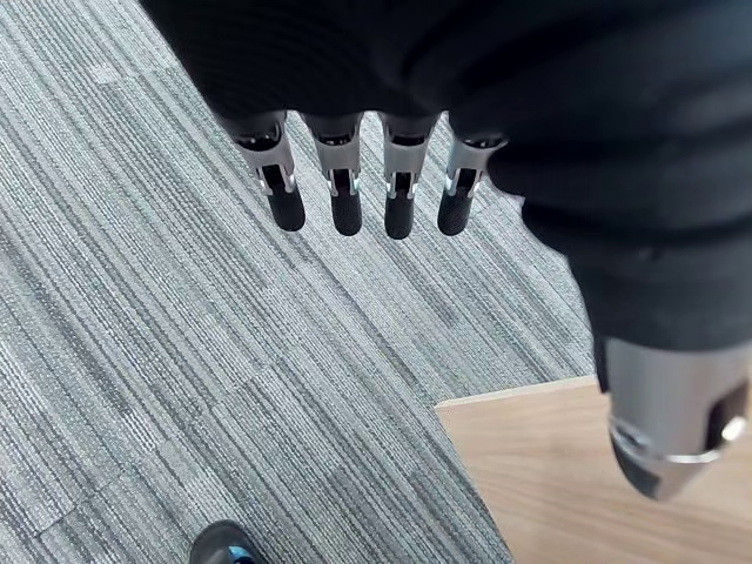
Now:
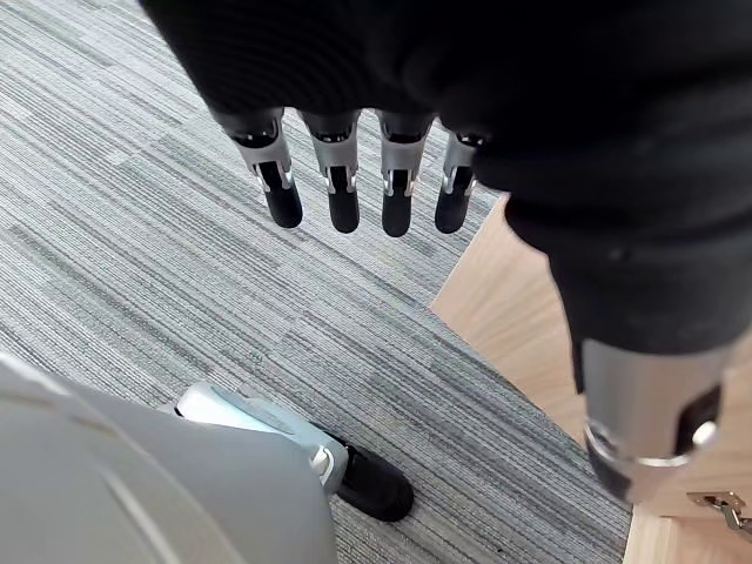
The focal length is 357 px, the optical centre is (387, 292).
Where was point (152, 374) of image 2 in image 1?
[45, 394]
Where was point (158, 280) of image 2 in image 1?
[99, 259]
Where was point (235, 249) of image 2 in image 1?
[216, 247]
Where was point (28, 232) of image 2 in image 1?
out of view
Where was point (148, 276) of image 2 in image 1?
[88, 251]
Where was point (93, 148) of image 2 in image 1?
[77, 51]
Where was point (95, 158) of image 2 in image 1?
[75, 64]
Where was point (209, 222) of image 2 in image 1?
[195, 200]
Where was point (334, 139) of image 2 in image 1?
on the gripper
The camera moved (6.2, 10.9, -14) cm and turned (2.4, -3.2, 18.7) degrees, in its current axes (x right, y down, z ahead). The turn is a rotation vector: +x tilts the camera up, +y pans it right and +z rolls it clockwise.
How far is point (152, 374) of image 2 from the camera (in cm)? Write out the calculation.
In image 1: (45, 394)
Lens distortion: small
With the camera's turn undone = (45, 394) rotated by (-2.4, 3.2, -18.7) degrees = (126, 504)
Parallax in y = 504 - 374 = 130 px
Pixels from centre = 504 - 292 = 212 px
Depth = (focal length · move down - pixels from centre · move ahead) / parallax = (357 · 10.9 - 212 · (-14)) / 130 = (3891.3 - (-2968)) / 130 = 6859.3 / 130 = 52.8 cm
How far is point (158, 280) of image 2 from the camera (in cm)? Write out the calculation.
In image 1: (99, 259)
Lens distortion: small
With the camera's turn undone = (99, 259) rotated by (-2.4, 3.2, -18.7) degrees = (136, 362)
Parallax in y = 362 - 280 = 82 px
Pixels from centre = 362 - 292 = 70 px
Depth = (focal length · move down - pixels from centre · move ahead) / parallax = (357 · 10.9 - 70 · (-14)) / 82 = (3891.3 - (-980)) / 82 = 4871.3 / 82 = 59.4 cm
